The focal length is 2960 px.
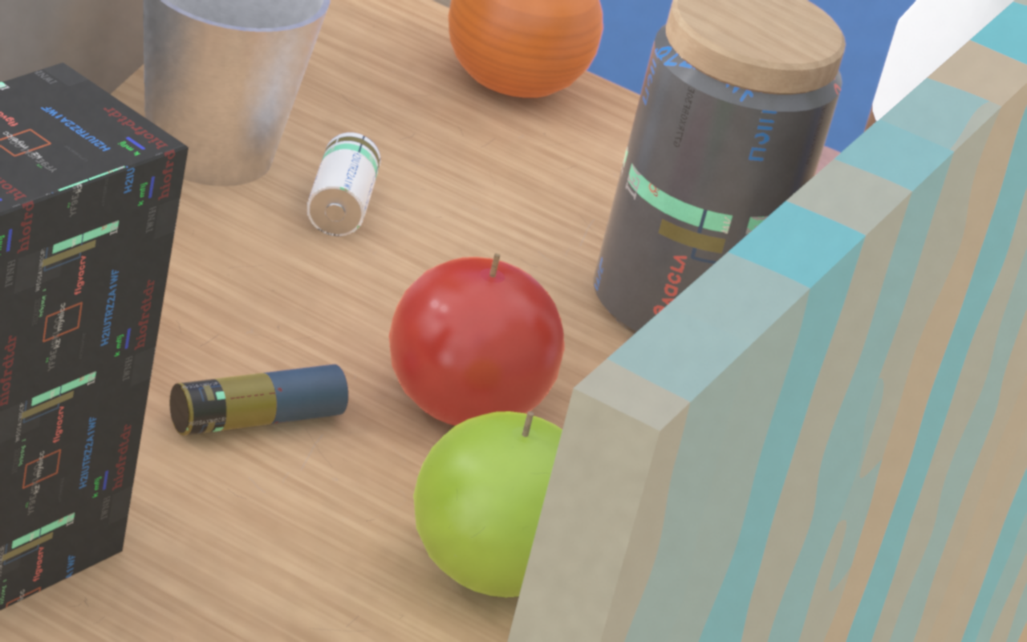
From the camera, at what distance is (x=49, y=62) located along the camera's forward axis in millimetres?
1297

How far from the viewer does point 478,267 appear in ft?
3.938

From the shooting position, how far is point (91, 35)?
4.381 ft

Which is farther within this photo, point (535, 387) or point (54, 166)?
point (535, 387)

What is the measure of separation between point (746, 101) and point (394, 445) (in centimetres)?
20.5

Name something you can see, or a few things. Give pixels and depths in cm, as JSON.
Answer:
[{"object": "jar", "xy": [716, 143], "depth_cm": 123.8}]

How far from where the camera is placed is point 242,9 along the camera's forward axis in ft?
4.458

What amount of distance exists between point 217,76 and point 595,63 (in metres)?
1.484

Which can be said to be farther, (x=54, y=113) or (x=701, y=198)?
(x=701, y=198)

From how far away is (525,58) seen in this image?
1.422 m

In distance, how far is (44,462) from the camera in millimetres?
1041

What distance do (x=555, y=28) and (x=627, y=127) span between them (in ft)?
0.230

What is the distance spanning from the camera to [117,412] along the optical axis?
1060 millimetres

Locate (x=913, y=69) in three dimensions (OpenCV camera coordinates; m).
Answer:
(0.158, -0.099, 1.166)

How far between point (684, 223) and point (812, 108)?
7.4cm

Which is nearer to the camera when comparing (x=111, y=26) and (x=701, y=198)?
(x=701, y=198)

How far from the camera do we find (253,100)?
4.294 ft

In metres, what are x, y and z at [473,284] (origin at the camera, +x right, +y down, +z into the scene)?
(-0.016, -0.015, 1.190)
